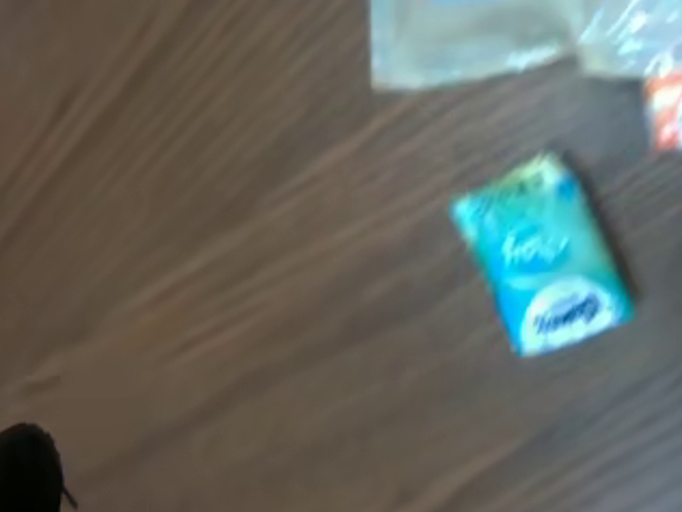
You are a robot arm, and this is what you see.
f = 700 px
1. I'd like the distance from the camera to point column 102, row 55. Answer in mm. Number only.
395
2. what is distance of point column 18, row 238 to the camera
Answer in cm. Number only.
44.7
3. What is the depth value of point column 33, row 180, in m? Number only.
0.433
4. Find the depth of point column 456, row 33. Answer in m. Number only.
0.292
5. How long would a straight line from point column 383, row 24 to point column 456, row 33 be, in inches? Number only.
1.6
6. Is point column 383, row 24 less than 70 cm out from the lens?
yes
